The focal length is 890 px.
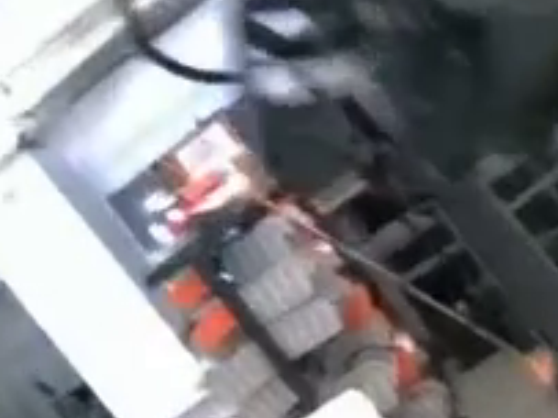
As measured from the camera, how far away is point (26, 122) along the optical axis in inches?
172.89

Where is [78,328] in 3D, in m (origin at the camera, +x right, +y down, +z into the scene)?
(-0.932, 0.568, 4.205)

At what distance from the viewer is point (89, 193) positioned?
172.64 inches

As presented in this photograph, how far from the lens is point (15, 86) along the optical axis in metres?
4.384

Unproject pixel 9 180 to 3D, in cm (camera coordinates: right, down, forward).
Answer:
(-124.2, -12.3, 425.7)

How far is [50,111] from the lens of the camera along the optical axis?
173.28 inches

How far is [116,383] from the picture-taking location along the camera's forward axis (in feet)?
13.740

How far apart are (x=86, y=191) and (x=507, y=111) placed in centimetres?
424.6

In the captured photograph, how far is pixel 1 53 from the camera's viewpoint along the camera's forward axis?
435.5cm

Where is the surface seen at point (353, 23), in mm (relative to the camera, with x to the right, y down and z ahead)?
(24, -58, 290)

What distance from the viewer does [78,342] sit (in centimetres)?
420.0

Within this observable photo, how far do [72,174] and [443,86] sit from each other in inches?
167.26

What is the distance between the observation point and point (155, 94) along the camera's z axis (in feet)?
14.590

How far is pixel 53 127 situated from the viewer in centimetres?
440.1
